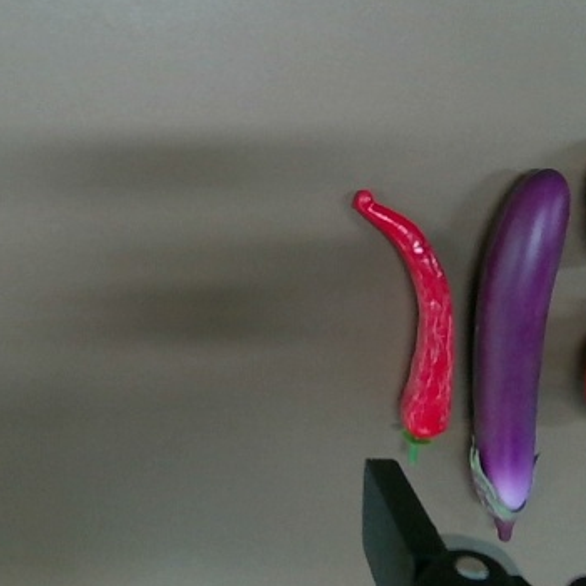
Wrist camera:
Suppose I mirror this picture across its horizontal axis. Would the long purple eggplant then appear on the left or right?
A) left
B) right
B

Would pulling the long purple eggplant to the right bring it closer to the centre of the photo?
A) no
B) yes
A

